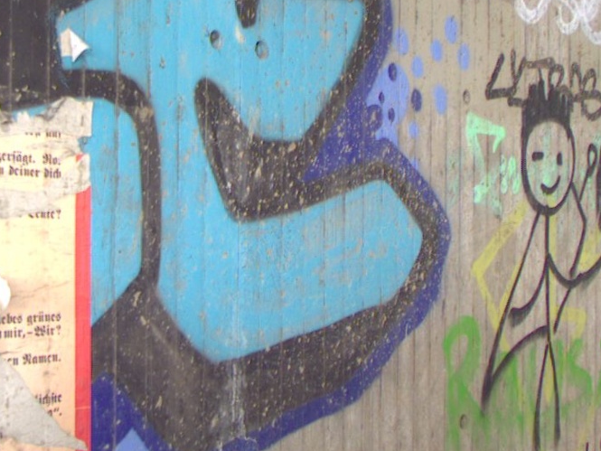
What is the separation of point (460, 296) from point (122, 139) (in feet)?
4.72

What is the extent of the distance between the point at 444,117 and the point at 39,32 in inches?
65.5

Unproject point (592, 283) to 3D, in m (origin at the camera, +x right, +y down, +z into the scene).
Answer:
(1.10, 0.22, 3.70)

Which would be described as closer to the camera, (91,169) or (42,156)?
(42,156)

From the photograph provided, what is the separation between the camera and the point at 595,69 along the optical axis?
3.72 m

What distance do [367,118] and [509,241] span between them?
880 mm

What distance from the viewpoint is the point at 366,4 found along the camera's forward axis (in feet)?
8.41

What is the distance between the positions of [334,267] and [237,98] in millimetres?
610

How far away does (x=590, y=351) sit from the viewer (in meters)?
3.72

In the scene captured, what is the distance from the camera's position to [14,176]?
60.7 inches

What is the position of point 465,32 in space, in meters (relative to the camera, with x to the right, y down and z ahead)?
(0.51, -0.59, 3.01)

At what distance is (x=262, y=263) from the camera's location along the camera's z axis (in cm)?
224

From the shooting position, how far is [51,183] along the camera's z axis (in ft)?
5.01

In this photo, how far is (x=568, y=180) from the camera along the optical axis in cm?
356

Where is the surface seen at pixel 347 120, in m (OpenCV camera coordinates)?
(0.12, -0.27, 2.51)

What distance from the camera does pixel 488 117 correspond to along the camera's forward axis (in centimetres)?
310

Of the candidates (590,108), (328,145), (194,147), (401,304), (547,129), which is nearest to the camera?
(194,147)

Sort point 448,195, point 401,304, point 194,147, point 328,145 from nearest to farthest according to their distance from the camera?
point 194,147, point 328,145, point 401,304, point 448,195

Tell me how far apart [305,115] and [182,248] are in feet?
2.08

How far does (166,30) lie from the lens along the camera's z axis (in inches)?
72.7

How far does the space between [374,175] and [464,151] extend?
0.52m

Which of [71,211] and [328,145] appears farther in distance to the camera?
[328,145]

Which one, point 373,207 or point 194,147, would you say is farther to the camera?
point 373,207
